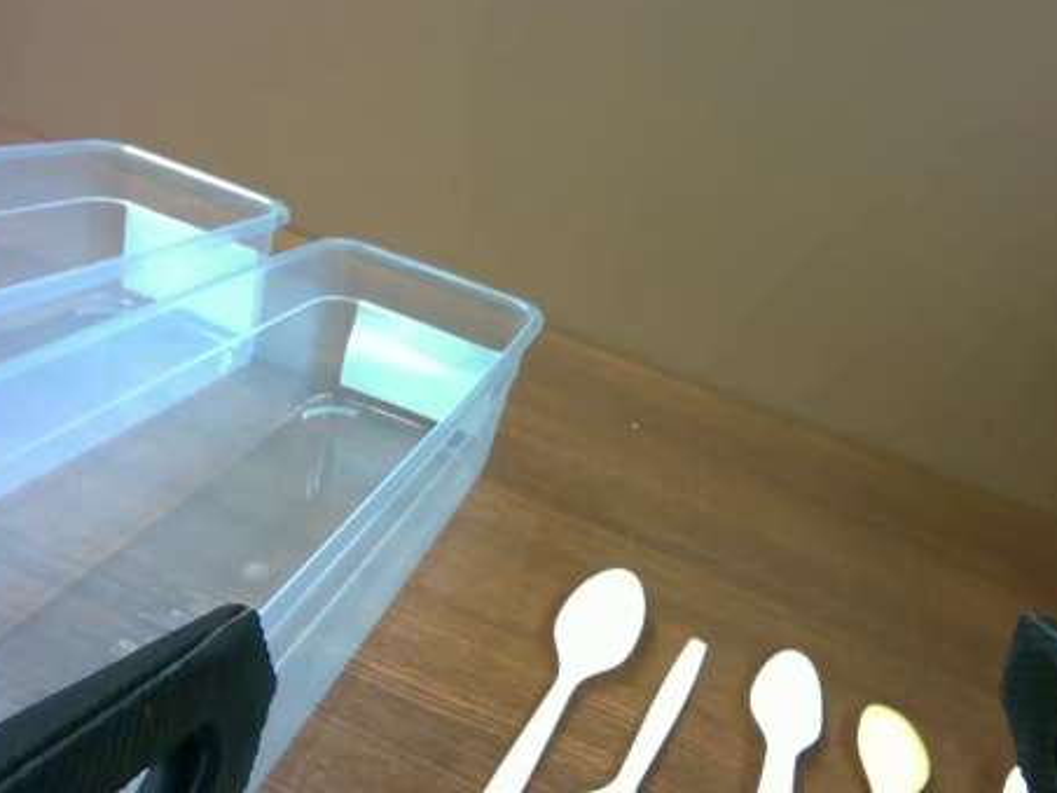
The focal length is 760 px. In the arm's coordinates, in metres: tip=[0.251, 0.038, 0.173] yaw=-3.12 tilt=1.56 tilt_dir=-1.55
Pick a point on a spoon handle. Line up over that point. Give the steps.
Spoon handle: pixel (520, 759)
Spot straight below the gripper: below the picture
Offset right in the picture ≈ 0.013 m
Offset up in the picture ≈ 0.125 m
Picture right, in the arm's axes = (cos(yaw), sin(yaw)) = (cos(-3.12), sin(-3.12)) = (-1.000, -0.022)
Picture up, in the arm's axes = (-sin(yaw), cos(yaw)) = (0.022, -1.000)
Move = offset right × picture right + offset up × picture up = 0.013 × (-1.000, -0.022) + 0.125 × (0.022, -1.000) = (-0.010, -0.125) m
Target = tip + move = (0.251, 0.038) + (-0.010, -0.125) = (0.241, -0.087) m
Distance to move = √((-0.010)² + (-0.125)²) = 0.125 m
Lined up to begin with (within 0.02 m)? 0.125 ≥ 0.02, so no
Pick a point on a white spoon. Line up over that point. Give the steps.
White spoon: pixel (786, 686)
Spot straight below the gripper: below the picture
Offset right in the picture ≈ 0.126 m
Offset up in the picture ≈ 0.181 m
Picture right, in the arm's axes = (cos(yaw), sin(yaw)) = (cos(-3.12), sin(-3.12)) = (-1.000, -0.022)
Picture up, in the arm's axes = (-sin(yaw), cos(yaw)) = (0.022, -1.000)
Move = offset right × picture right + offset up × picture up = 0.126 × (-1.000, -0.022) + 0.181 × (0.022, -1.000) = (-0.122, -0.184) m
Target = tip + move = (0.251, 0.038) + (-0.122, -0.184) = (0.129, -0.146) m
Distance to move = √((-0.122)² + (-0.184)²) = 0.221 m
Lined up to begin with (within 0.02 m)? 0.221 ≥ 0.02, so no
